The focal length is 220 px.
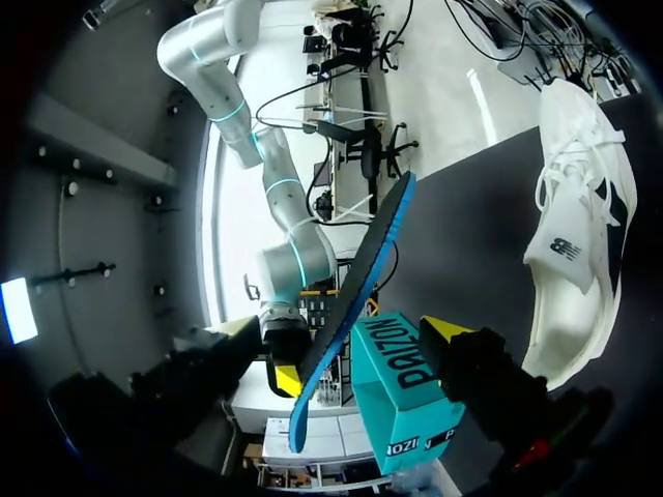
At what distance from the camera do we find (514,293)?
0.227 metres

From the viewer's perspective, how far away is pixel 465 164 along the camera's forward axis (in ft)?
1.086

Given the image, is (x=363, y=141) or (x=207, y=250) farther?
(x=207, y=250)

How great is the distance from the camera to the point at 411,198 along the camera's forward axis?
0.571m

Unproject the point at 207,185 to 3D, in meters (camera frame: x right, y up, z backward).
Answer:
(-1.798, 0.813, -2.608)

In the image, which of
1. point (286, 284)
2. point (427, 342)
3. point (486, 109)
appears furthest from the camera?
point (486, 109)

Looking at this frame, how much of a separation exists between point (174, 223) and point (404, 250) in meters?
3.359

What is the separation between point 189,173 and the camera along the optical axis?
2631 millimetres

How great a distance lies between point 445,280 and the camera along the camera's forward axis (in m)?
0.416

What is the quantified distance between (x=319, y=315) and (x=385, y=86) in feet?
10.775

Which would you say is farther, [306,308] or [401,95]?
[306,308]

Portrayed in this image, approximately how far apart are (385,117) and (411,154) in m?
0.951

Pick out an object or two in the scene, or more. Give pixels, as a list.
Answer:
- insole [352,300]

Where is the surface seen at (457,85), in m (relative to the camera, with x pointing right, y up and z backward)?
(0.899, 1.174, -1.109)

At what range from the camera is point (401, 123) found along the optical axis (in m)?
2.079

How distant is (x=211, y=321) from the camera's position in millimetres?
2605

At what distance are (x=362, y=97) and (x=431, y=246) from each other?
3474mm

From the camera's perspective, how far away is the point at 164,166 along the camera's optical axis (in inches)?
85.40
